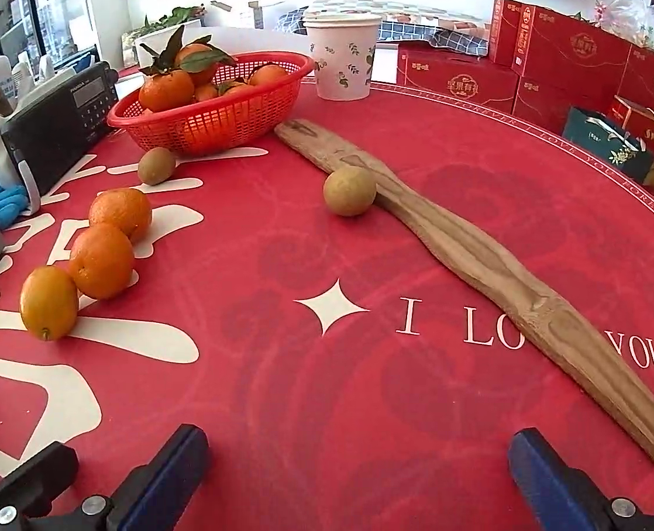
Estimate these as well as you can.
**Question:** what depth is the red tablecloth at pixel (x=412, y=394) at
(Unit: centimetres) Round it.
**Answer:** 12 cm

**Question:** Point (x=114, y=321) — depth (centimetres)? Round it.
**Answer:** 15 cm

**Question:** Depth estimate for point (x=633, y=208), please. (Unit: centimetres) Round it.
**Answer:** 20 cm

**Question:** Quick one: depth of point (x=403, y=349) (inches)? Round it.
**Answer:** 5 in

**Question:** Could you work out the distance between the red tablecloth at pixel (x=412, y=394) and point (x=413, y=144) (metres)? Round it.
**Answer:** 0.19 m

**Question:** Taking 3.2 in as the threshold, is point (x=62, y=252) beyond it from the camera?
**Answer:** yep

